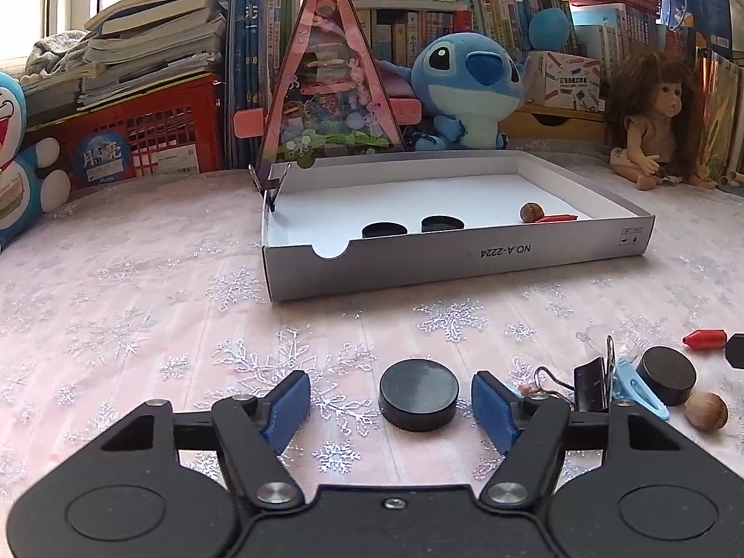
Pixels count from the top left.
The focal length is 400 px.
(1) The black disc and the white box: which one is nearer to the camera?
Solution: black disc
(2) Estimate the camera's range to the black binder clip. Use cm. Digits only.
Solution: 14
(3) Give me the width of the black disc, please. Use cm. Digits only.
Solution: 3
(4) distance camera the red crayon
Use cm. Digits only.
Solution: 18
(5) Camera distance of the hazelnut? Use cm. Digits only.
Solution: 13
